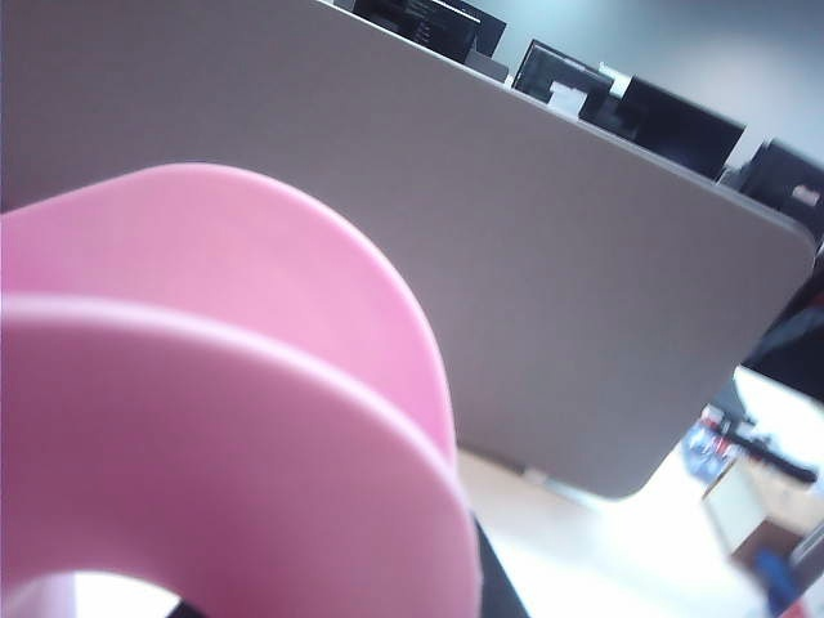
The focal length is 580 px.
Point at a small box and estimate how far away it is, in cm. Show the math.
Pixel: (760, 507)
Edges: (722, 473), (794, 545)
Apparent span = √((794 - 722)² + (545 - 473)²) = 102 px
True span ≈ 11.8 cm
Depth = focal length × true span / apparent span = 580 × 11.8 / 102 = 67.1 cm
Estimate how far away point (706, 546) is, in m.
0.681
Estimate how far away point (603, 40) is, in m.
4.385
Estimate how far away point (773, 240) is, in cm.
49.1
